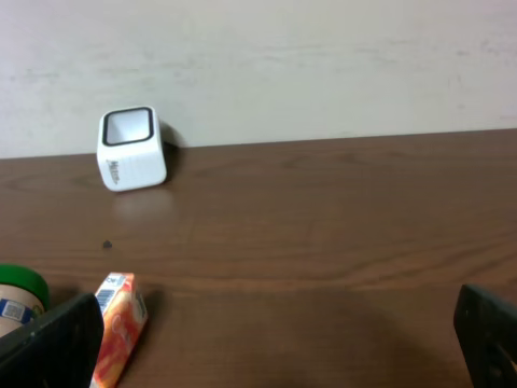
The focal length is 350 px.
camera to the red packet distance pls 253mm
How far is the red packet displaced sideways from the gripper fingers? Left by 109mm
